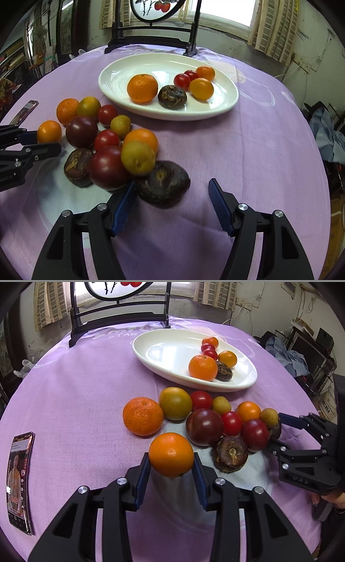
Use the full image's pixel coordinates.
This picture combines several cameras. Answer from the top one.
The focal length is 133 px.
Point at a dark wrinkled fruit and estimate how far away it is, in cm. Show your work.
Pixel: (163, 183)
Edges: (145, 201), (182, 167)
Apparent span = √((182 - 145)² + (201 - 167)²) = 50 px
Actual span ≈ 4.1 cm
Distance = focal length × actual span / apparent span = 133 × 4.1 / 50 = 10.9 cm
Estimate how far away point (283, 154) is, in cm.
16.0
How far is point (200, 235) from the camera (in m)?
0.097
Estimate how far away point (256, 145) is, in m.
0.168
